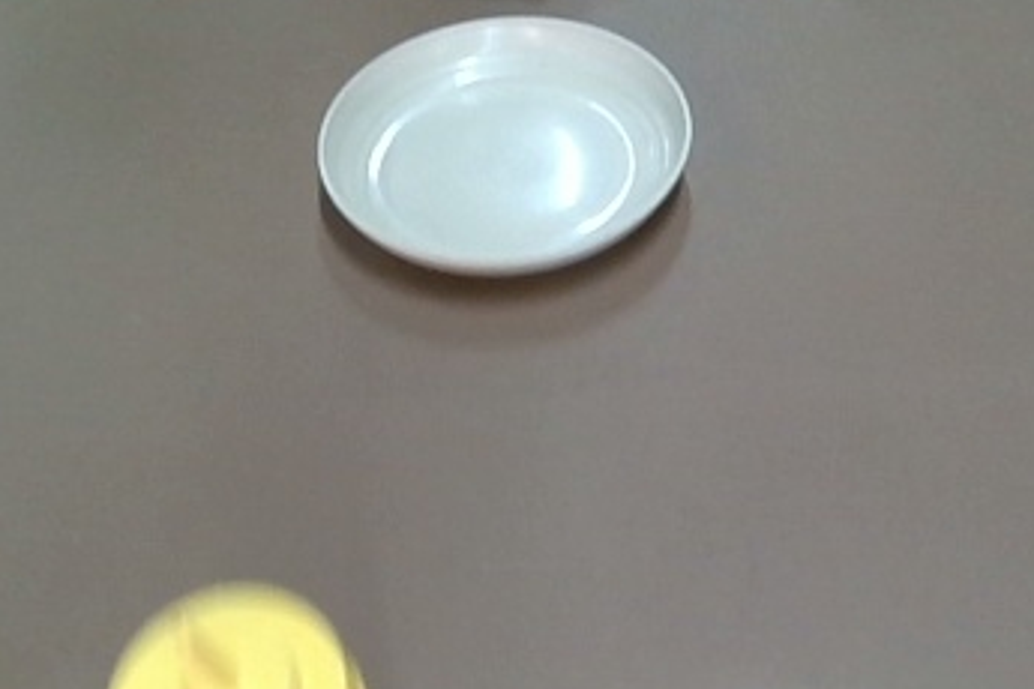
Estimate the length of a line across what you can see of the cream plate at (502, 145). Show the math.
Physical size ≈ 19.8 cm
Opposite edges: (319, 146), (687, 146)
Size in the image = 687 − 319 = 368 px
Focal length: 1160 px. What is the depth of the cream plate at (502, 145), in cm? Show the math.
Distance = focal length × physical size / size in the image = 1160 × 19.8 / 368 = 62.4 cm
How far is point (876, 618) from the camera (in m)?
0.47
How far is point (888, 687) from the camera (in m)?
0.45
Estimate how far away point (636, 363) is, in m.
0.55
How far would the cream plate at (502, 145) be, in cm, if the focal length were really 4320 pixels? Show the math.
Distance = focal length × physical size / size in the image = 4320 × 19.8 / 368 = 232.4 cm
